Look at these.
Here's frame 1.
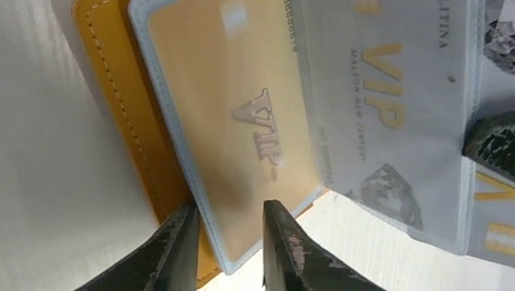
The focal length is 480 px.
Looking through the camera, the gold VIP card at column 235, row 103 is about 142mm away.
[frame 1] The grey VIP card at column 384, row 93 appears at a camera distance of 136mm.
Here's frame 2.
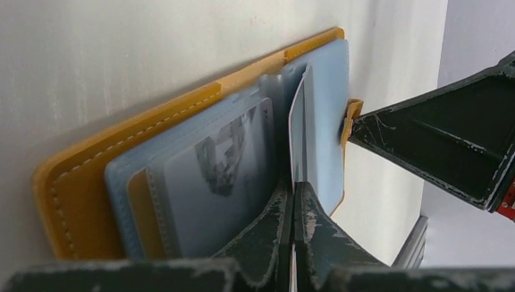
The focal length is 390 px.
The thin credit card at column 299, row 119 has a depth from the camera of 158mm.
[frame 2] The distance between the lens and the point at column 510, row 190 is 159mm.
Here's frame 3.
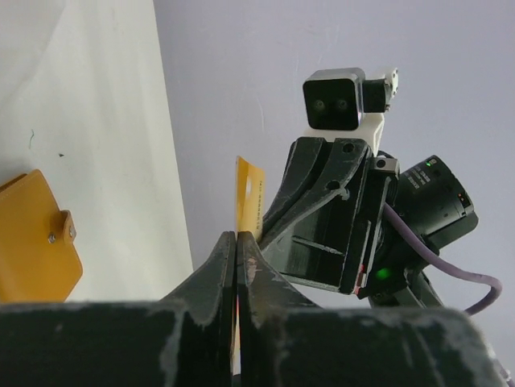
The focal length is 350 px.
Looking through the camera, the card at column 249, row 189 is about 161mm away.
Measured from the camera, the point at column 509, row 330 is 723mm away.
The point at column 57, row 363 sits 29mm from the camera.
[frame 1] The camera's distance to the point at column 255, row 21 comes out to 138mm.
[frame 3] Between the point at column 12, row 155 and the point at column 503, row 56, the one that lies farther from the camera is the point at column 503, row 56.
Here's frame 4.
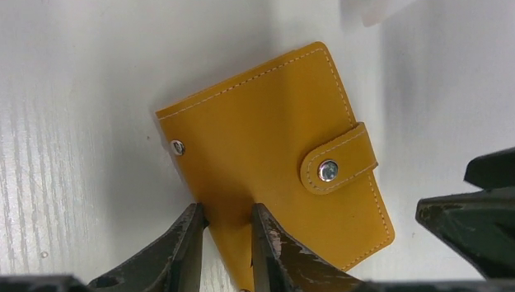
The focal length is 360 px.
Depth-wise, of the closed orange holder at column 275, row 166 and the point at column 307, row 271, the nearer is the point at column 307, row 271.
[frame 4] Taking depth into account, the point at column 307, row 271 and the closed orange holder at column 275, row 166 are 76mm apart.
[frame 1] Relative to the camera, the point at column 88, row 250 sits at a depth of 137mm.
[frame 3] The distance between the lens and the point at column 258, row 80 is 670mm.
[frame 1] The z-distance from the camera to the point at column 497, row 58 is 114mm.
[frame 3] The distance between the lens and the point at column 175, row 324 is 33mm.
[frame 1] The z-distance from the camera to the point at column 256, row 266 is 183mm.
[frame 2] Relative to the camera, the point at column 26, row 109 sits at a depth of 79mm.
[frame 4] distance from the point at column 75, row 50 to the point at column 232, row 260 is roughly 105mm
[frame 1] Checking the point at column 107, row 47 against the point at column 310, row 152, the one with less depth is the point at column 107, row 47.
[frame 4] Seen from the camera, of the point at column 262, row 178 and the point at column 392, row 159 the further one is the point at column 392, row 159.
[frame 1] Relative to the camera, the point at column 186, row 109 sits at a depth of 133mm.
